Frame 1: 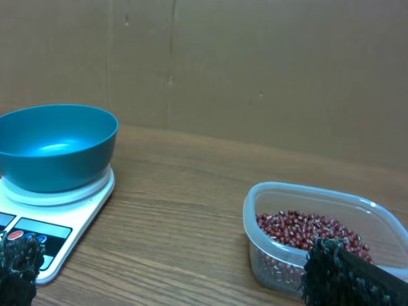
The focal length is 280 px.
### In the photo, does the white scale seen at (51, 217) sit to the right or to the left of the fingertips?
left

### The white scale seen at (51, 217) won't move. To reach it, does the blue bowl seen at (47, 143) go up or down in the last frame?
down

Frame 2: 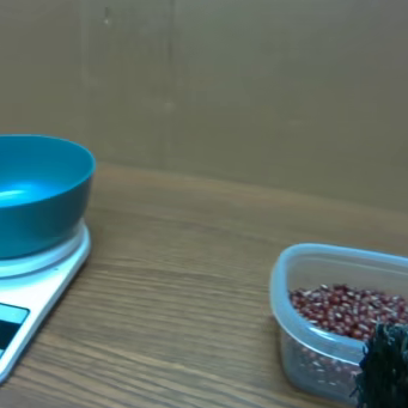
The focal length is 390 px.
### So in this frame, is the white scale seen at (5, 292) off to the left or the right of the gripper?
left

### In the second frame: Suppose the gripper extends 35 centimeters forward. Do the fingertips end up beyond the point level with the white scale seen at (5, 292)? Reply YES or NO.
YES

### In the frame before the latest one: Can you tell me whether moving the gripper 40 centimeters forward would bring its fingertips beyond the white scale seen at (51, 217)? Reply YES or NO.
YES

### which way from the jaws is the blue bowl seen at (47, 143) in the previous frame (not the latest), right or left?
left

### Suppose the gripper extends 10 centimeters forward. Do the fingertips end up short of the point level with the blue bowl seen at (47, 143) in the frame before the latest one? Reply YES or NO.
YES

